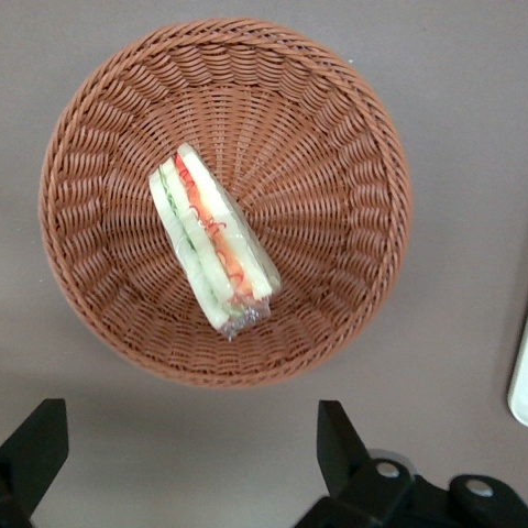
Should the basket @ (92, 132) be slid right or left to be centred horizontally, assuming the camera doesn't move?
A) left
B) right
B
To decrease the distance from the basket @ (92, 132), which vertical direction in the image should the gripper take?
A) up
B) down
A
